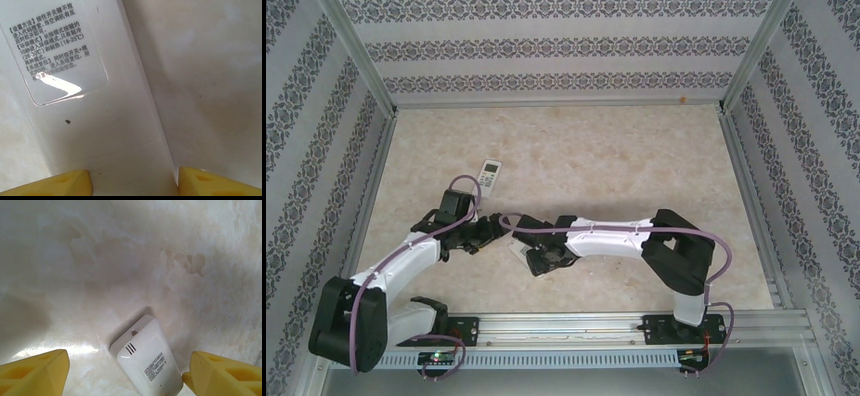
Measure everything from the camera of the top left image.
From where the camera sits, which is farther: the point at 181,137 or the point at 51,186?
the point at 181,137

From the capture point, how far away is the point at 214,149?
0.325ft

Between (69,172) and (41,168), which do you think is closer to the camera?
(69,172)

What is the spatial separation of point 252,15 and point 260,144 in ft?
0.180

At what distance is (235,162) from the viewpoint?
9.9cm

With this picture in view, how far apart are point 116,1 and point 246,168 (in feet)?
0.298

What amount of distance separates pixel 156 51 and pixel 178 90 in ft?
0.063

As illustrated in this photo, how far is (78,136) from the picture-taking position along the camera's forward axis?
0.280 ft

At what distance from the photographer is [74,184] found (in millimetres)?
76

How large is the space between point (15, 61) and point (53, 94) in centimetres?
1.9

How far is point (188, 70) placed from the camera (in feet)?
0.300

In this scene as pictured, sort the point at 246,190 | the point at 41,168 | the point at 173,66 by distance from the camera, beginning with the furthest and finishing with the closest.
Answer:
the point at 41,168 → the point at 173,66 → the point at 246,190

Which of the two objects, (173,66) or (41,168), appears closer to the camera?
(173,66)

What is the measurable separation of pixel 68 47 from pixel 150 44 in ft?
0.110

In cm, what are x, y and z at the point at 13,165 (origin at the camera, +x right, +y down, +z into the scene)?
(-6.2, 3.6, 11.5)

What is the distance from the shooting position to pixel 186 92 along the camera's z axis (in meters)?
0.094

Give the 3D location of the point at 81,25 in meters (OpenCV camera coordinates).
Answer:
(-0.017, -0.025, 0.075)

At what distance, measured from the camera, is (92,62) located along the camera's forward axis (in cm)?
7.8

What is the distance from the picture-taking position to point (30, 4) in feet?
0.247

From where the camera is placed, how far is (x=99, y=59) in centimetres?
7.8

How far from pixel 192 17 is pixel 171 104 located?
0.037 meters

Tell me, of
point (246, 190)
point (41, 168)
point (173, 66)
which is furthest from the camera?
point (41, 168)

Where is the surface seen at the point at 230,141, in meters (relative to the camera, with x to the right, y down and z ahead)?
(0.044, 0.019, 0.097)
